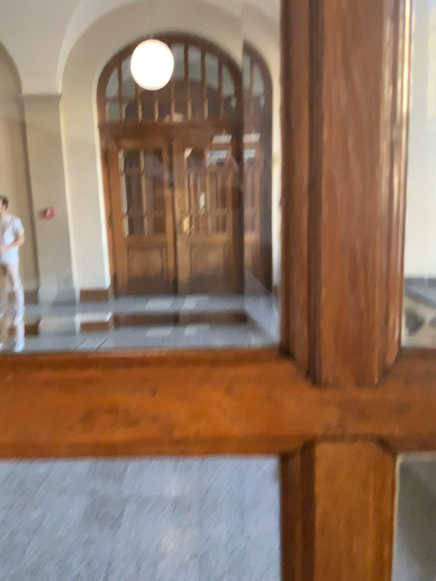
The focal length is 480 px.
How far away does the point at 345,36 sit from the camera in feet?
0.77

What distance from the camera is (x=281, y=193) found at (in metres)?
0.26

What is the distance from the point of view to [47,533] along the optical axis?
2.32 m

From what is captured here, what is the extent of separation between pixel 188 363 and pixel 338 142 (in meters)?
0.14

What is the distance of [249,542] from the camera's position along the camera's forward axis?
217cm

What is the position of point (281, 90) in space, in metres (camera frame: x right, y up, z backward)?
(0.03, 0.10, -0.25)

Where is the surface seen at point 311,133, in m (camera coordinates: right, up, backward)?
(0.05, 0.08, -0.25)

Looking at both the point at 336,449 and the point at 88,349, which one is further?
the point at 88,349

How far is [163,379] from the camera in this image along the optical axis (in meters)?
0.28

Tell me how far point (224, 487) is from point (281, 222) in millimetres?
2423

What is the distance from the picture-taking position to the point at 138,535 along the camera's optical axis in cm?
225

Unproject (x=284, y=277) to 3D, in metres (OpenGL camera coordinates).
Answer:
(0.04, 0.00, -0.26)

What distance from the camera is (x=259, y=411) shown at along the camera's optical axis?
0.88 feet

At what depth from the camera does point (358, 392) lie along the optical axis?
0.27 m

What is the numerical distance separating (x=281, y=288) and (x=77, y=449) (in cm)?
15

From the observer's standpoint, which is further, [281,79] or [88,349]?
[88,349]

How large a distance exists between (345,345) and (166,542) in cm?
228

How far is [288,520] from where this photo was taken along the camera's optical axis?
0.94 feet

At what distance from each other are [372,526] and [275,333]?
0.40 feet

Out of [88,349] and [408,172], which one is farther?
[88,349]

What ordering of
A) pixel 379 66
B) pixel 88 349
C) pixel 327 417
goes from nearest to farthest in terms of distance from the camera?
pixel 379 66 → pixel 327 417 → pixel 88 349

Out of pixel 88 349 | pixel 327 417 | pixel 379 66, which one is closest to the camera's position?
pixel 379 66

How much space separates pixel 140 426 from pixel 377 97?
8.4 inches
